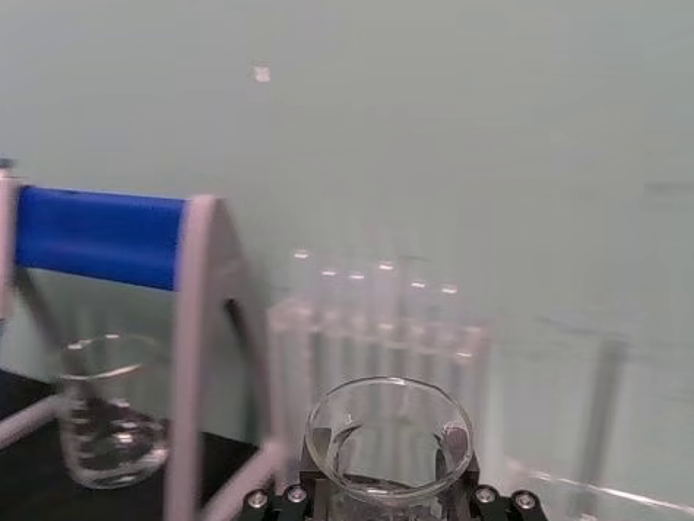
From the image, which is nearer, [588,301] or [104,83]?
[588,301]

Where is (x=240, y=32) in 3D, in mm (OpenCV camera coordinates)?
(-85, -182, 463)

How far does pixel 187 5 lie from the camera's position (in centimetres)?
47.8

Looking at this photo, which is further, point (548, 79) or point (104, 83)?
point (104, 83)

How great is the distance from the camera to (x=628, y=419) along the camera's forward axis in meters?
0.406

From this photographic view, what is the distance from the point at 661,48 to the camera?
1.106 feet

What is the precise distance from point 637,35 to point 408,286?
0.692 ft

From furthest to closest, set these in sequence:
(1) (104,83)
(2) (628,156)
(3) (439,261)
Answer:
(1) (104,83) → (3) (439,261) → (2) (628,156)

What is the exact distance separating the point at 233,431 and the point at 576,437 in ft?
1.114

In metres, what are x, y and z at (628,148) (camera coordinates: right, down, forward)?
(0.178, -0.071, 0.359)

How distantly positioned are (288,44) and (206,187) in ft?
0.493

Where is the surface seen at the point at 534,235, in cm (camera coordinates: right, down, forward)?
(13.1, -1.7, 40.1)

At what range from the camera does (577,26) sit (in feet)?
1.161

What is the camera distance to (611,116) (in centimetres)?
35.9

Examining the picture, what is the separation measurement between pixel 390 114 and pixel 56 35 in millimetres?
349

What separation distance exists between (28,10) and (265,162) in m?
0.291

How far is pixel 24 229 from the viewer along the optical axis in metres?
0.495

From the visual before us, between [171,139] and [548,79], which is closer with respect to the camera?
[548,79]

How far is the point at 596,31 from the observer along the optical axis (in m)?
0.350

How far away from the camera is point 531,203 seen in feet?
1.300

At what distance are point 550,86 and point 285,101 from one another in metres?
0.203

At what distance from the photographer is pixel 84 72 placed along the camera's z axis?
21.57 inches

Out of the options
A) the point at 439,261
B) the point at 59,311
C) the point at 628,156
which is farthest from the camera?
the point at 59,311
